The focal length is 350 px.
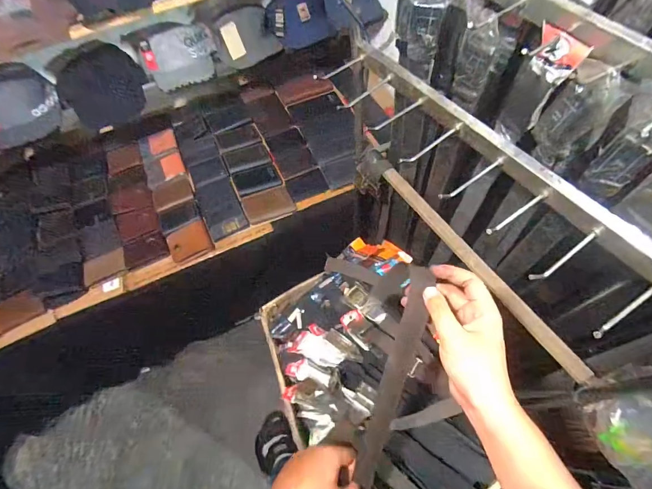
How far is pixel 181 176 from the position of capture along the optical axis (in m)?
1.09

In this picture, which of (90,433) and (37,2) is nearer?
(37,2)

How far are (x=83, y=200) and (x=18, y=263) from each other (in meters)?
0.27

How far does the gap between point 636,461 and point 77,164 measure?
4.674 feet

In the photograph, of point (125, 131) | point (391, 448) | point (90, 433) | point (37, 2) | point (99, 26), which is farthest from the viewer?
point (90, 433)

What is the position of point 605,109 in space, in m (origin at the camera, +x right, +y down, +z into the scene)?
(0.310, -0.150, 0.390)

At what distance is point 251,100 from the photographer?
1281 mm

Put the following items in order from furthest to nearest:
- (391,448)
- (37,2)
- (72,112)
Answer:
1. (72,112)
2. (37,2)
3. (391,448)

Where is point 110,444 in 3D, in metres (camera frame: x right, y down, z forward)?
(-0.834, 0.775, 1.347)

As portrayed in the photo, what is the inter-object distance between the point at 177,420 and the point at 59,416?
1.598 ft

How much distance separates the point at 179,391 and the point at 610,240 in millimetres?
1546

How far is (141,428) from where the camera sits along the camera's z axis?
1379mm

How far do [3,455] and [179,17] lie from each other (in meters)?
1.63

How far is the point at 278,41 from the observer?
103.8 centimetres

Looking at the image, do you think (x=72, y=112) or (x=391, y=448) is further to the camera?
(x=72, y=112)

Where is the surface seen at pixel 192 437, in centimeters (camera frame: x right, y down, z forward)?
(-52.5, 75.8, 137.4)

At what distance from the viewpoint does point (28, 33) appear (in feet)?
2.60

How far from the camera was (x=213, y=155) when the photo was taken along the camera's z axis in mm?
1117

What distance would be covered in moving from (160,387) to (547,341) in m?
1.44

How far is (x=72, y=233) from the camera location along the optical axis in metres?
1.04

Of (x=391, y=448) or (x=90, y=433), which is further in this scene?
(x=90, y=433)

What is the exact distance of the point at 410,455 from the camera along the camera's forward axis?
593mm

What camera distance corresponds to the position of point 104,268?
3.126ft
